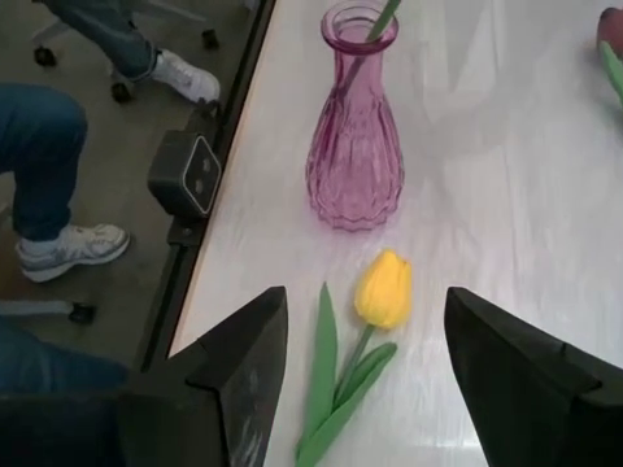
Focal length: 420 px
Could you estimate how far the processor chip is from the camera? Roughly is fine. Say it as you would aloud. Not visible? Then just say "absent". absent
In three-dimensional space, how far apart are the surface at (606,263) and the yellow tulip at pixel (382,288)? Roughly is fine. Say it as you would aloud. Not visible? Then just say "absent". Sixteen centimetres.
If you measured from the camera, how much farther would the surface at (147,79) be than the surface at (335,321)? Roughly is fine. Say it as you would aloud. One hundred forty-six centimetres.
